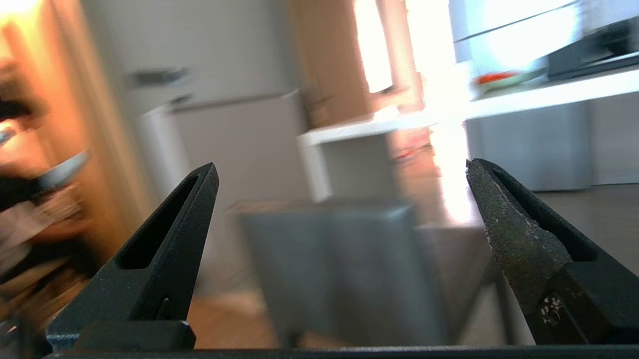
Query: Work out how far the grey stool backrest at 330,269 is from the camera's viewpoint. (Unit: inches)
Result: 18.7 inches
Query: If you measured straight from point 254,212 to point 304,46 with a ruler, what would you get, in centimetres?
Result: 242.9 centimetres
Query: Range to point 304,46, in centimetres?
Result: 265.5 centimetres
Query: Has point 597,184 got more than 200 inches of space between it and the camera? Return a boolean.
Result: false
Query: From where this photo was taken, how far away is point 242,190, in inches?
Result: 82.3 inches
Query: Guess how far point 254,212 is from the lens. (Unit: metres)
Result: 0.531 metres
